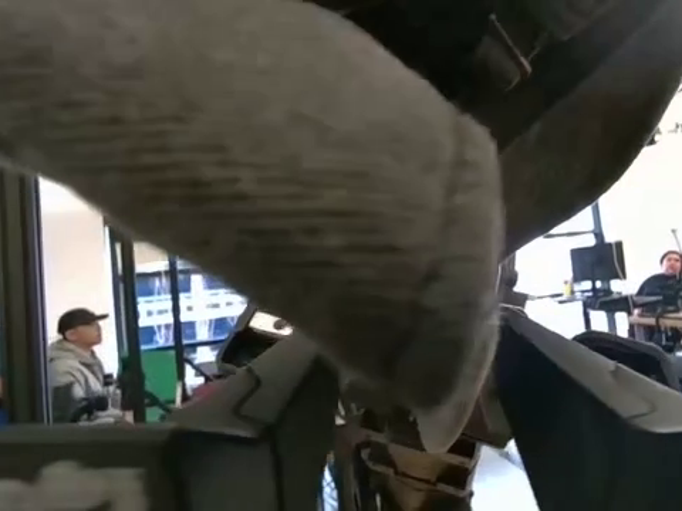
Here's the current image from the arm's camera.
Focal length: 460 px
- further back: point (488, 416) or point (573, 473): point (488, 416)
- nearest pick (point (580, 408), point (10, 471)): point (10, 471)
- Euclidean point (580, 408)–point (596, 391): 0.4 centimeters
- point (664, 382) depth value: 17.6 centimeters
